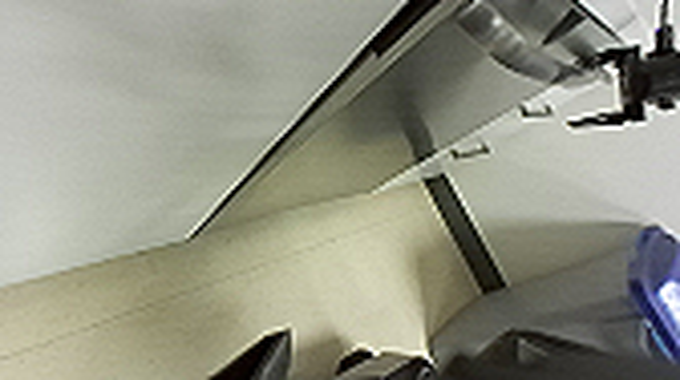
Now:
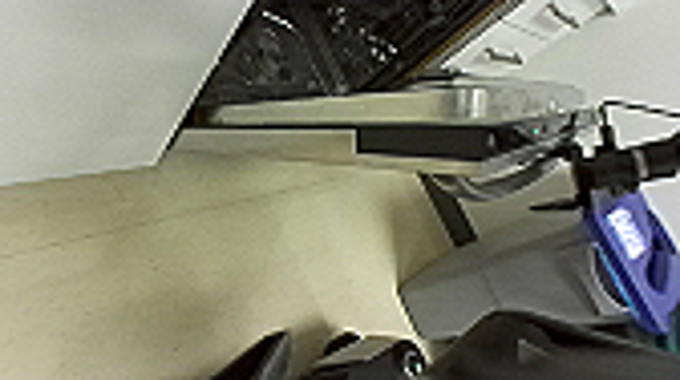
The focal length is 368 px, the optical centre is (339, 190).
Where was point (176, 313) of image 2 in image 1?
[190, 329]
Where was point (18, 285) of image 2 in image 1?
[33, 299]
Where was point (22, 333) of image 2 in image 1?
[36, 349]
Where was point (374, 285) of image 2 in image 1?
[389, 301]
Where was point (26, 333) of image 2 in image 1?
[40, 349]
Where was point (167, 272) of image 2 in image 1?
[182, 287]
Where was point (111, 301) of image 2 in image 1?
[126, 316]
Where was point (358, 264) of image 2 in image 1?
[372, 280]
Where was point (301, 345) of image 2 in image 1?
[316, 363]
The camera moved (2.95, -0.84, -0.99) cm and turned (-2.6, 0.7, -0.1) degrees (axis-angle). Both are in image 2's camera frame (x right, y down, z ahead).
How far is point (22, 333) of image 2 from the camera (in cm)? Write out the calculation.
In image 1: (36, 349)
Lens distortion: small
With the camera's turn undone = (36, 349) rotated by (2.6, -0.7, 0.1) degrees = (34, 331)
Disparity in x = 34 − 22 = 12 px
Pixels from centre = 34 − 339 = -305 px
Depth = (focal length × move right − pixels from centre × move ahead) ÷ disparity = (368 × 2.95 − (-305) × (-0.99)) ÷ 12 = (1085.6 − 301.95) ÷ 12 = 783.65 ÷ 12 = 65.3 cm
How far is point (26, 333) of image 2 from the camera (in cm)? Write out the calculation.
In image 1: (40, 349)
Lens distortion: small
With the camera's turn undone = (40, 349) rotated by (2.6, -0.7, 0.1) degrees = (38, 331)
Disparity in x = 38 − 26 = 12 px
Pixels from centre = 38 − 339 = -301 px
Depth = (focal length × move right − pixels from centre × move ahead) ÷ disparity = (368 × 2.95 − (-301) × (-0.99)) ÷ 12 = (1085.6 − 297.99) ÷ 12 = 787.61 ÷ 12 = 65.6 cm
